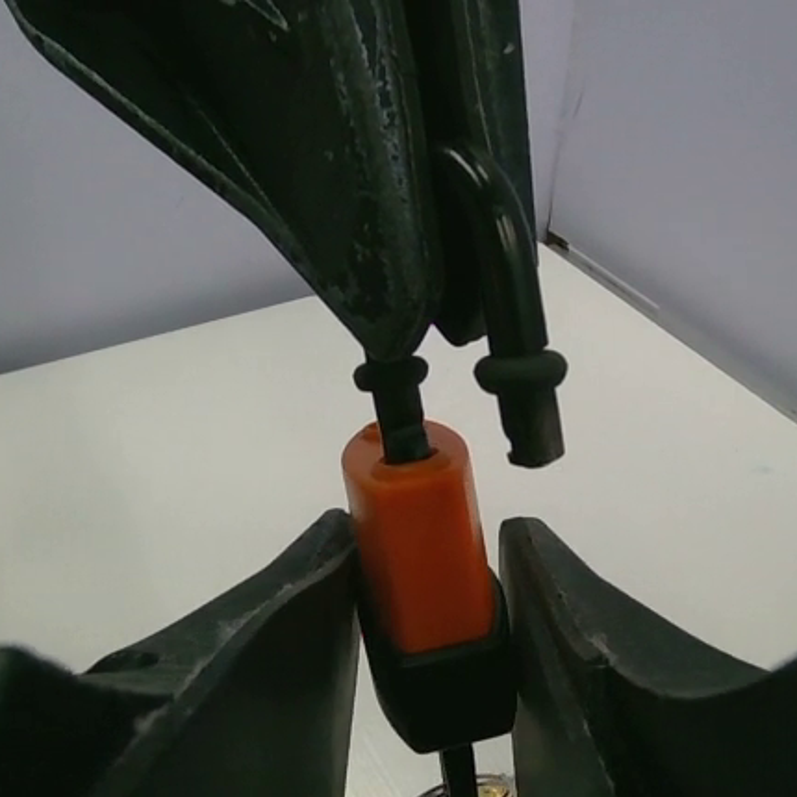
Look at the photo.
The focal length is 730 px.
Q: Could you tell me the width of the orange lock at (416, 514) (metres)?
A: approximately 0.018 m
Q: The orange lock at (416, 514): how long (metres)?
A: approximately 0.028 m
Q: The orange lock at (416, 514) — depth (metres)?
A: approximately 0.101 m
